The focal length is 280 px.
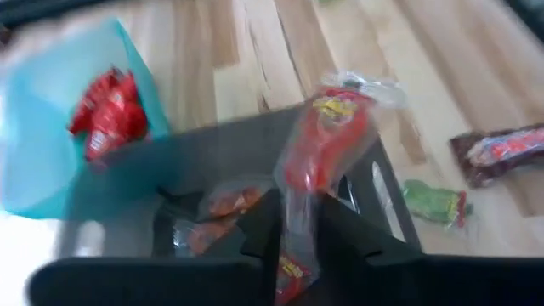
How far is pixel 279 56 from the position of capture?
31.3 cm

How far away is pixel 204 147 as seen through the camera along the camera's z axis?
0.613ft

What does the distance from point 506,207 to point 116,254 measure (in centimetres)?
31.5

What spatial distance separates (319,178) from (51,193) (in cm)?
26.2

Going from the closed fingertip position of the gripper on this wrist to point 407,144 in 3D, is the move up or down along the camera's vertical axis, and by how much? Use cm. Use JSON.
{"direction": "up", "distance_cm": 2.9}

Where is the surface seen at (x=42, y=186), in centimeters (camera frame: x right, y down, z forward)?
(-20.5, 2.8, 24.2)

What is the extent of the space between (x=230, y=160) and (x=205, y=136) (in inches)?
1.26

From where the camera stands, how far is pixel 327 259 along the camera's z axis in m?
0.08

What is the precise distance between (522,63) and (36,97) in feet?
1.61

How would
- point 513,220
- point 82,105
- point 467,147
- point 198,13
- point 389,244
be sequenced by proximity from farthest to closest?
point 198,13 → point 82,105 → point 467,147 → point 513,220 → point 389,244

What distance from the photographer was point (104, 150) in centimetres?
24.1

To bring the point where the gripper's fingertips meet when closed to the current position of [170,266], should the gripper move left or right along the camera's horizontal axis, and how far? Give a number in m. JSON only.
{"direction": "left", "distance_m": 0.023}

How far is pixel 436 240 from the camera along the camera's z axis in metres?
0.20

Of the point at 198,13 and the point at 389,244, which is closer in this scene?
the point at 389,244

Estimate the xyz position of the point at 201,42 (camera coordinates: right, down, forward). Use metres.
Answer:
(-0.093, -0.145, 0.350)

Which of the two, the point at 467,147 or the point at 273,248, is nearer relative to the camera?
the point at 273,248

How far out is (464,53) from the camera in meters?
0.27

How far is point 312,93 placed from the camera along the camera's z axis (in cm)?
28.0

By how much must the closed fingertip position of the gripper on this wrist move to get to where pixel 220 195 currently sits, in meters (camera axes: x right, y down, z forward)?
(-0.053, 0.013, 0.115)

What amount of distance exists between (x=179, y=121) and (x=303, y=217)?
234 millimetres

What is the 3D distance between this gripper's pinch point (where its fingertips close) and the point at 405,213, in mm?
66

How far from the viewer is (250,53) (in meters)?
0.32

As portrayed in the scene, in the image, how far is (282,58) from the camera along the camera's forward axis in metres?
0.31

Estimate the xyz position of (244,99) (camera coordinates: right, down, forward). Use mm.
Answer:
(-31, -59, 294)

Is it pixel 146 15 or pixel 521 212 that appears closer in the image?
pixel 521 212

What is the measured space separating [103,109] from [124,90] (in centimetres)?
3.3

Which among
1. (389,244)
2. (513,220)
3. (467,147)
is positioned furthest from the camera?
(467,147)
